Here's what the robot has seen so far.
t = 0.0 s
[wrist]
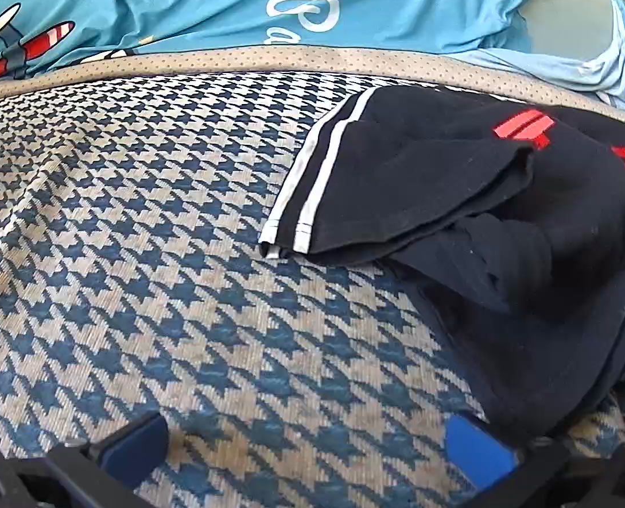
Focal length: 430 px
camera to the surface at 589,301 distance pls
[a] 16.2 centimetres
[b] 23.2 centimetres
a
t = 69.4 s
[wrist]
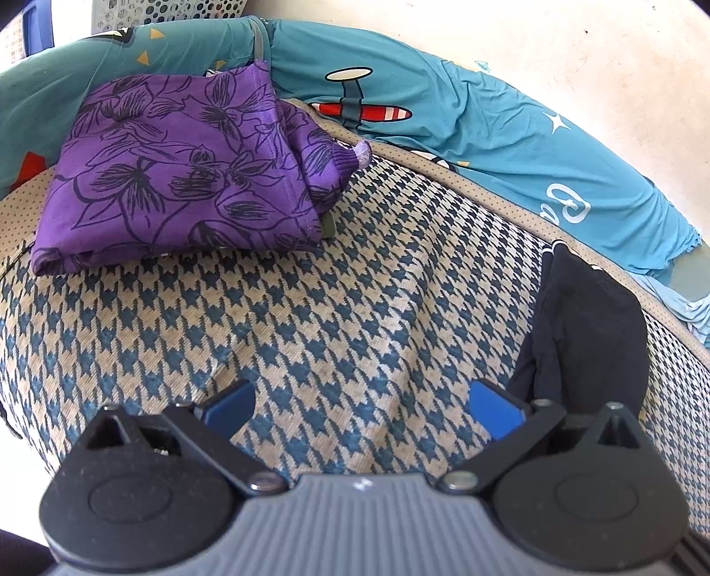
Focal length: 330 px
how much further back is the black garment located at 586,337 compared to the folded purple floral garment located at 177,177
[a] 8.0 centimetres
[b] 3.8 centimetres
a
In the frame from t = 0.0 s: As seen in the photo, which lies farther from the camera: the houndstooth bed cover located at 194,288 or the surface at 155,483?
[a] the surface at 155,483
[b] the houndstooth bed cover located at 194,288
b
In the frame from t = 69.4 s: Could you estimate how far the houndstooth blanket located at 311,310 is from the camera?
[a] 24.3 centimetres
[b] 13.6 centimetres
a
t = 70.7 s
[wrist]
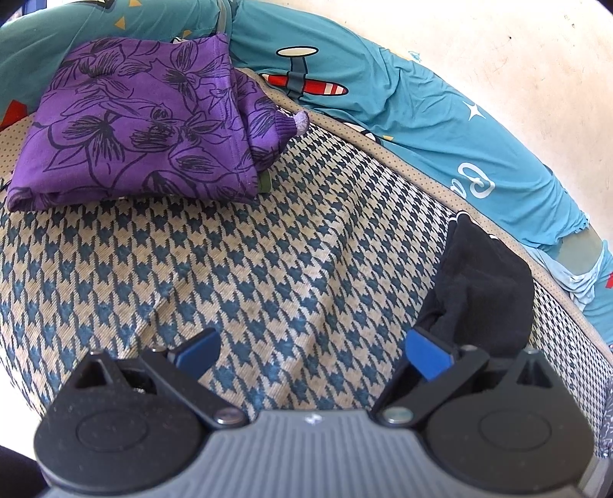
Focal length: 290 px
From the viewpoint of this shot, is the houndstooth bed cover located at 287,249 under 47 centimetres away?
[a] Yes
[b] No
a
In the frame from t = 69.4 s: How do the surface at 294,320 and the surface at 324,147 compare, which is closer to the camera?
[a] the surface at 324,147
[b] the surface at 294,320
b
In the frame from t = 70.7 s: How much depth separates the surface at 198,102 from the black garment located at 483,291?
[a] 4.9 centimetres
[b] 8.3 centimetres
a
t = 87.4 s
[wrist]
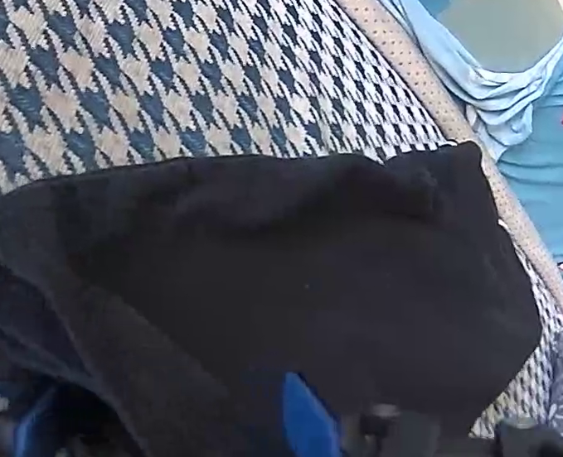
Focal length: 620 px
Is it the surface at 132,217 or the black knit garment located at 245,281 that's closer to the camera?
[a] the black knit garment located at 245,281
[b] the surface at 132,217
b
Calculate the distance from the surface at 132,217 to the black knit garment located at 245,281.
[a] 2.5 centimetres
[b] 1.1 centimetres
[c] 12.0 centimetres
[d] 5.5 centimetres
d
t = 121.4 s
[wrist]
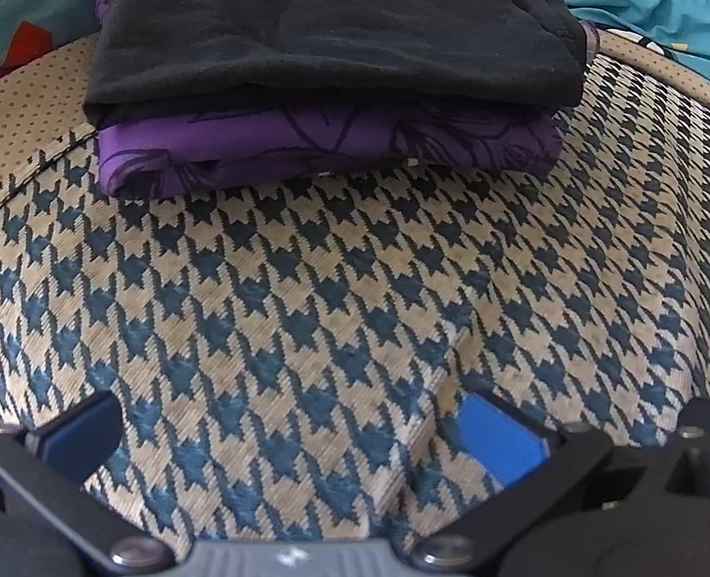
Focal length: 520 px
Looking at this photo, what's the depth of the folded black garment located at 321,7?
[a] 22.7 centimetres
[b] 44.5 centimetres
a
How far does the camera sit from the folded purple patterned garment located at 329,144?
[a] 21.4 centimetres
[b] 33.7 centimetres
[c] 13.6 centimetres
a
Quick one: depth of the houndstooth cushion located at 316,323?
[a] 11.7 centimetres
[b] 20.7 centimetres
b
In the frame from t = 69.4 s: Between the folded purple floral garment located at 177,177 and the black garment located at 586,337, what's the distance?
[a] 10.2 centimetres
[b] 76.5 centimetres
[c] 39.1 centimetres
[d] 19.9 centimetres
c
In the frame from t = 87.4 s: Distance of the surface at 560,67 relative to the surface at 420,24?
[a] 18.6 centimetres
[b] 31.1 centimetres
a
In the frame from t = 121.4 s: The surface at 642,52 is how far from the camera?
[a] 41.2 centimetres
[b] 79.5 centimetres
a
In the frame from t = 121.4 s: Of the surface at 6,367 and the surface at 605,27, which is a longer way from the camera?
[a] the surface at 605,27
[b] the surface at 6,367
a
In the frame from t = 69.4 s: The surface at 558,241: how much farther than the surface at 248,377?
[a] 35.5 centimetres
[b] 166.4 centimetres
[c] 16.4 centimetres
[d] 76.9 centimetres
c
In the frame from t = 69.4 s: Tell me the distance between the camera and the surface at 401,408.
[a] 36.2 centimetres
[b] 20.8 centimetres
b
